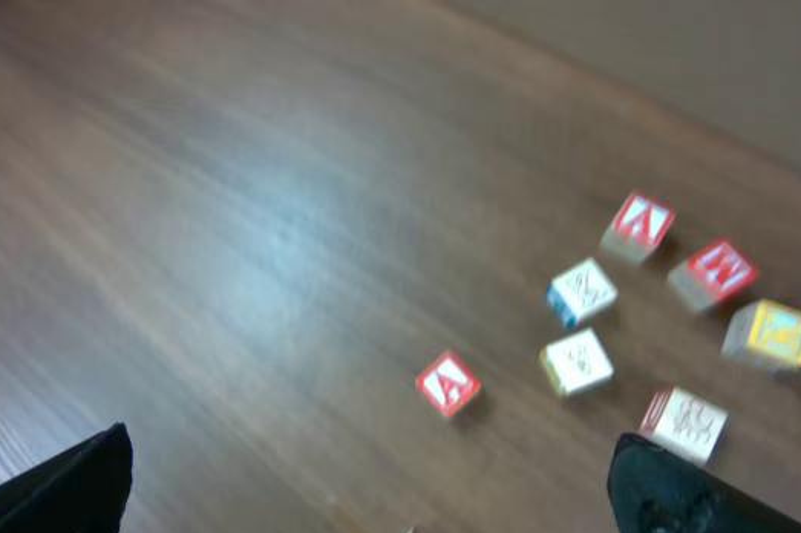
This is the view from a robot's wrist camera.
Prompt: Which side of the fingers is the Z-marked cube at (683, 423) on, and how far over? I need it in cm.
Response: right: 18.3

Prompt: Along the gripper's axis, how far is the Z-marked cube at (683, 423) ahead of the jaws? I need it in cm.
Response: 15.6

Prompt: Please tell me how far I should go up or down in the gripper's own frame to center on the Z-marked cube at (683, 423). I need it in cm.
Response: down: 12.9

